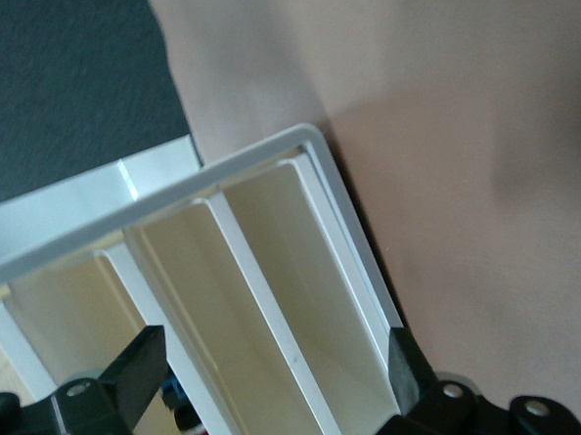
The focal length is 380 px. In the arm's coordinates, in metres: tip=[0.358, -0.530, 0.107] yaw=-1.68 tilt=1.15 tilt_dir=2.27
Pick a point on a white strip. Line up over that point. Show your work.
White strip: pixel (1, 325)
Going straight down, the gripper lands at: (455, 233)
Offset right in the picture ≈ -0.104 m
Offset up in the picture ≈ -0.026 m
Picture right, in the arm's axes = (cos(yaw), sin(yaw)) = (cos(-1.68), sin(-1.68)) = (-0.109, -0.994)
Picture up, in the arm's axes = (-sin(yaw), cos(yaw)) = (0.994, -0.109)
Move = offset right × picture right + offset up × picture up = -0.104 × (-0.109, -0.994) + (-0.026) × (0.994, -0.109) = (-0.015, 0.106) m
New position = tip + move = (0.358, -0.530) + (-0.015, 0.106) = (0.343, -0.424) m
Distance to move = √((-0.015)² + 0.106²) = 0.107 m
Already lined up (within 0.02 m)? 0.107 ≥ 0.02, so no
